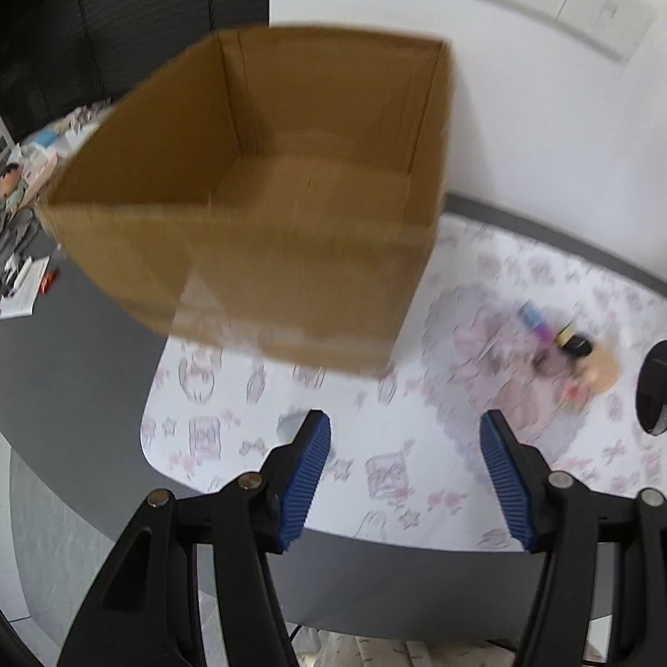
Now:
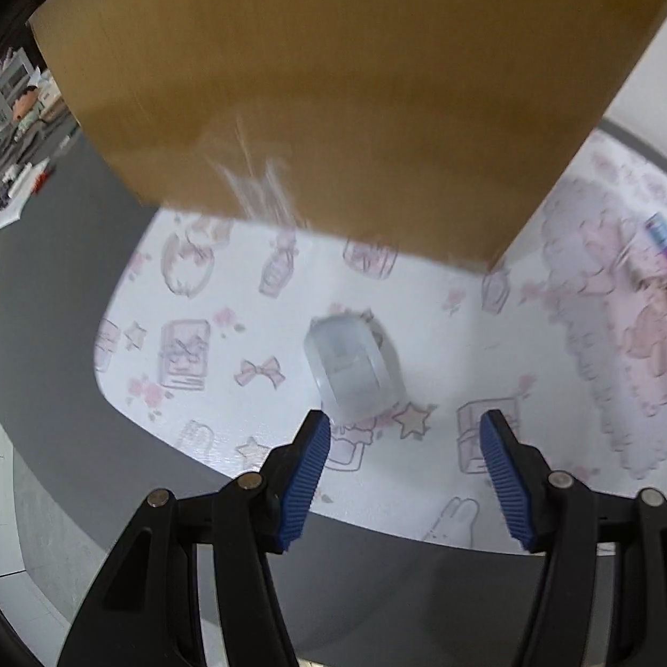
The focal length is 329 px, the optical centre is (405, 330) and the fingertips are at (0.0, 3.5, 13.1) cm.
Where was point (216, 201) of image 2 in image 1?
[207, 334]
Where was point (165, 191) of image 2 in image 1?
[169, 324]
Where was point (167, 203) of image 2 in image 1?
[173, 333]
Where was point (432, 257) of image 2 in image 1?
[346, 372]
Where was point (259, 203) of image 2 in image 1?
[236, 337]
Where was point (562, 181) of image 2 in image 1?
[444, 292]
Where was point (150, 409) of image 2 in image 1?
[187, 472]
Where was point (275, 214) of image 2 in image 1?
[248, 345]
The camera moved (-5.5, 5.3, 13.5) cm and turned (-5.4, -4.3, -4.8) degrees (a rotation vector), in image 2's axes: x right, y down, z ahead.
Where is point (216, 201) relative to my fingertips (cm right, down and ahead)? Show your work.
In image 1: (207, 334)
Lens distortion: too large to triangulate
Depth: about 17.7 cm
Right of the camera: about -12.4 cm
Down from the camera: about -8.4 cm
Offset = (right, down, depth) - fingertips = (-12.4, -8.4, 17.7) - (0.0, 3.5, 13.1) = (-12.4, -11.9, 4.6) cm
Between the fingers? no
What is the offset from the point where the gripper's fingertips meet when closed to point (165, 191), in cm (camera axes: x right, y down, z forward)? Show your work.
In image 1: (169, 324)
Lens distortion: too large to triangulate
Depth: about 17.3 cm
Right of the camera: about -17.2 cm
Down from the camera: about -10.0 cm
Offset = (right, down, depth) - fingertips = (-17.2, -10.0, 17.3) - (0.0, 3.5, 13.1) = (-17.2, -13.5, 4.2) cm
Between the fingers? no
